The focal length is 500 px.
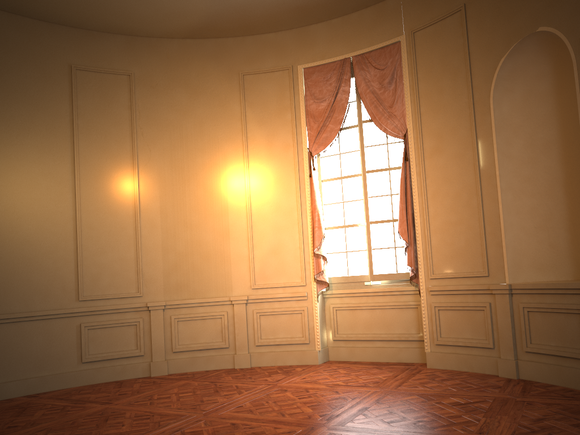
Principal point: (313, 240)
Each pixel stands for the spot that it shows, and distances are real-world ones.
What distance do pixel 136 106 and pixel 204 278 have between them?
2.33m

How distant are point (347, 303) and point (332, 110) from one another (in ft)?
7.91

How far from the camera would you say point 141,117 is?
20.7 feet

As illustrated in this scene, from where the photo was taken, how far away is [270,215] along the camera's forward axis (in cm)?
638

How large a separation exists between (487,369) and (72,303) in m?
4.61

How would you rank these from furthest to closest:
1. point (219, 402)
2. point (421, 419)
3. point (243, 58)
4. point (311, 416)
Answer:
point (243, 58) > point (219, 402) > point (311, 416) > point (421, 419)

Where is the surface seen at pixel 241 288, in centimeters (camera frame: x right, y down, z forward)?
(-91, 61, 635)

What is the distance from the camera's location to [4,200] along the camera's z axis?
546 cm

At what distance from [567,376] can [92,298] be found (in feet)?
16.5

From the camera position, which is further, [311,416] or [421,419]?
[311,416]

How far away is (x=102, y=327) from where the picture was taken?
5.93 metres

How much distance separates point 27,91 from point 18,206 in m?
1.33

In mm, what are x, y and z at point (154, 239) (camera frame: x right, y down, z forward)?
(-1973, -17, 6238)

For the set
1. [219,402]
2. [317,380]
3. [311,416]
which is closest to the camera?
[311,416]

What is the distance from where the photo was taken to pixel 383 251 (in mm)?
6003

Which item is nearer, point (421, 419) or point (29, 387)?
point (421, 419)

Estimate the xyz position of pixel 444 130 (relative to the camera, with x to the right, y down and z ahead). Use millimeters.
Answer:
(1414, -1183, 5393)

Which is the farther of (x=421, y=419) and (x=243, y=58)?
(x=243, y=58)

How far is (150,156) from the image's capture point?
6314 millimetres

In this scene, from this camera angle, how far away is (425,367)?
5506mm

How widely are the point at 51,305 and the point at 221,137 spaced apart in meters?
2.83

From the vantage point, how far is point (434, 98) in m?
5.49

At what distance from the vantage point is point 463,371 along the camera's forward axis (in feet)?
17.1
